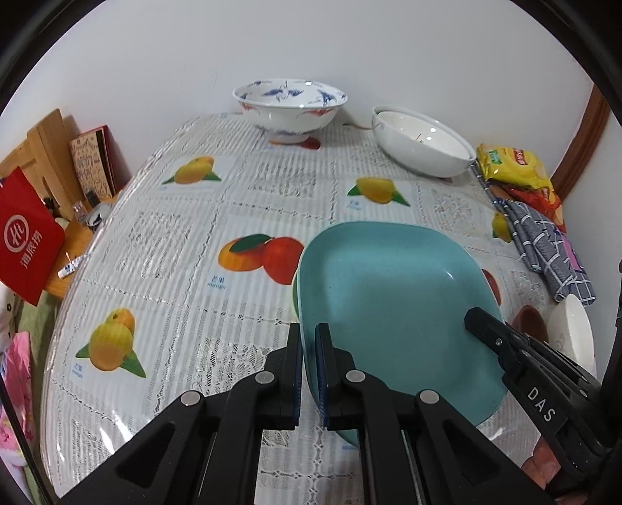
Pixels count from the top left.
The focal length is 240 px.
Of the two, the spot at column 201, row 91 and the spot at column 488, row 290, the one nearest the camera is the spot at column 488, row 290.
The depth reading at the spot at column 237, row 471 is 4 centimetres.
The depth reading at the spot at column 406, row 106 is 37 centimetres.
